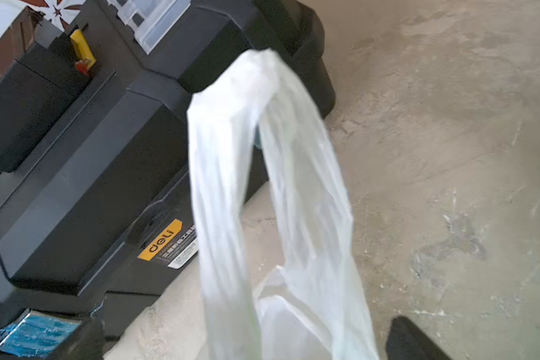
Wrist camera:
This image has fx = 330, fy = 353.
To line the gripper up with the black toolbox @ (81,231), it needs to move 124 mm left.
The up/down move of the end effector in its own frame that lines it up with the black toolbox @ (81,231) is 74 mm down.
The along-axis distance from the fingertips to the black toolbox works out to 132 mm.
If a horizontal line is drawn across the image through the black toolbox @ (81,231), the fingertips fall below it.
